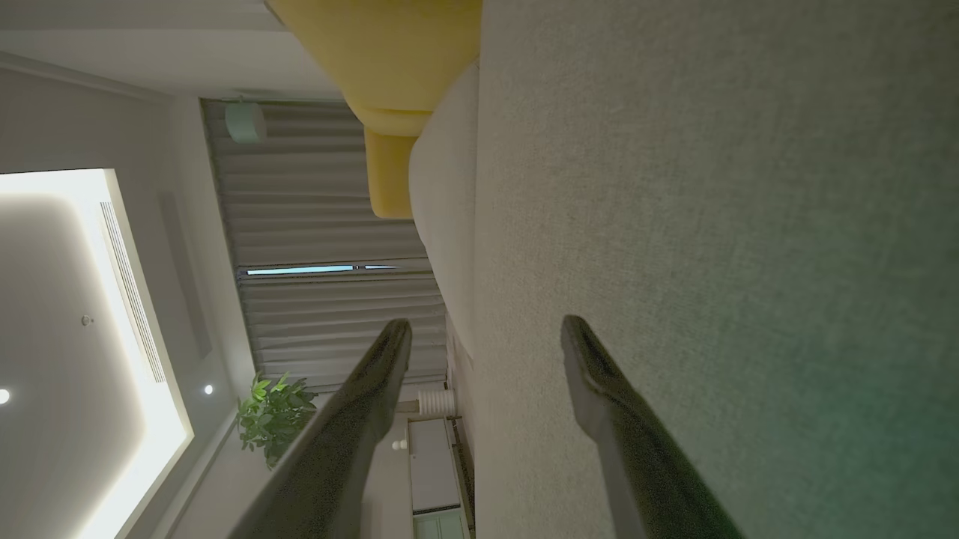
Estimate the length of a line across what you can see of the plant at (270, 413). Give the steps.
Actual size ≈ 70.7 cm
Endpoints: (244, 449), (293, 383)
Size in the image = √((293 - 244)² + (449 - 383)²) = 82 px
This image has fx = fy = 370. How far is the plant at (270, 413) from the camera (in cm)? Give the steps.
Depth = focal length · actual size / size in the image = 370 · 70.7 / 82 = 319.0 cm
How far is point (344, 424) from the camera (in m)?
0.072
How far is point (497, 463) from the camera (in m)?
0.329
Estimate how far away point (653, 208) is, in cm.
12.5
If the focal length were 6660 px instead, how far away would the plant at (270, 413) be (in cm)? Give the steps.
Depth = focal length · actual size / size in the image = 6660 · 70.7 / 82 = 5742.2 cm
